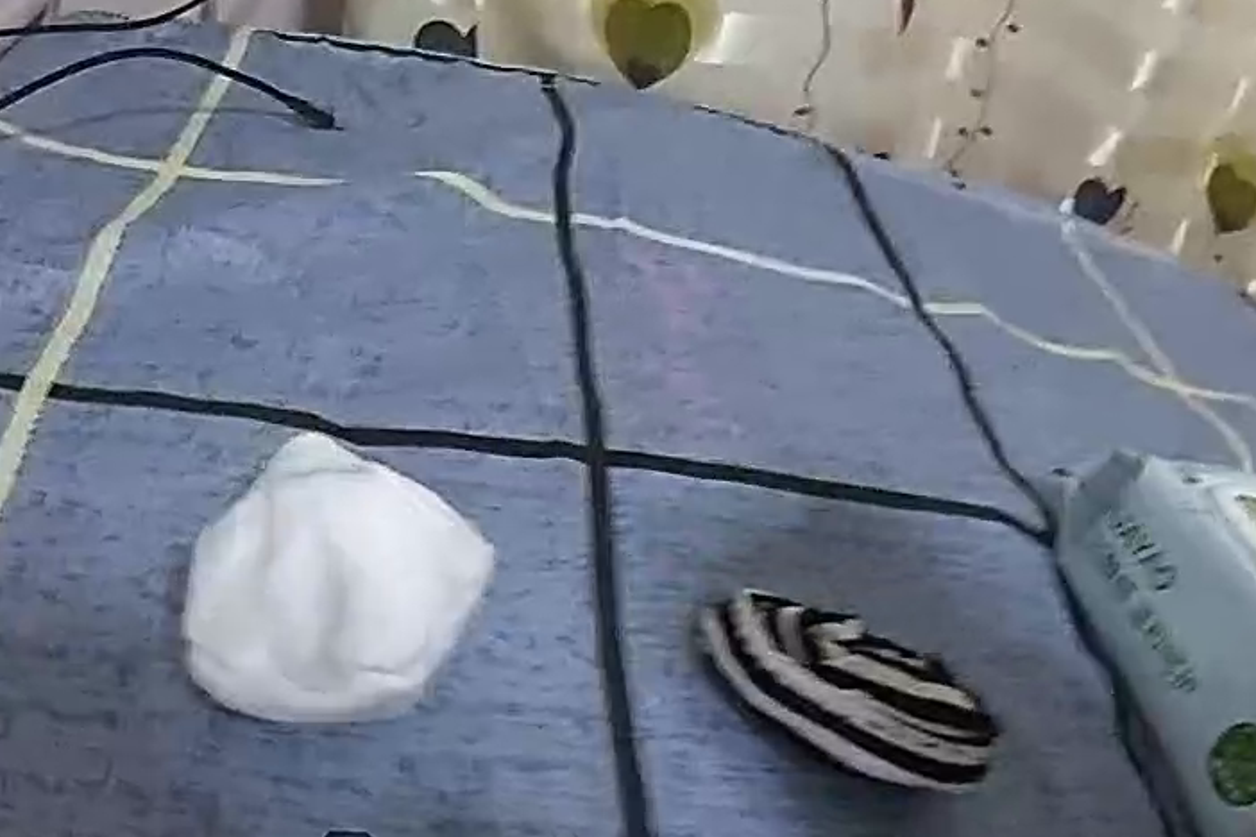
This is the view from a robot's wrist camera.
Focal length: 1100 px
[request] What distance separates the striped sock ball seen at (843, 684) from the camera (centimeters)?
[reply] 25.5 cm
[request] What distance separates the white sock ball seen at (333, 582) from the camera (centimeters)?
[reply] 20.2 cm
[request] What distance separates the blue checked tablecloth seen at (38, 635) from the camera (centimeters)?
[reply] 22.8 cm
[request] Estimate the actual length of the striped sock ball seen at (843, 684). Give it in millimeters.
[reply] 80 mm
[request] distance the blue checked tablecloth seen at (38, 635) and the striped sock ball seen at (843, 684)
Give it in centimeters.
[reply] 18.8 cm
